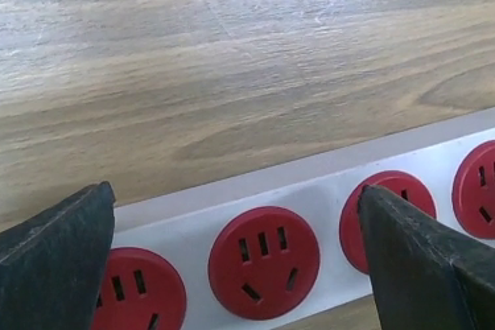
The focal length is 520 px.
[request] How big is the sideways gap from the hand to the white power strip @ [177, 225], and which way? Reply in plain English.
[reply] Measured left/right from the fingertips, the white power strip @ [177, 225] sits 1.8 centimeters left.
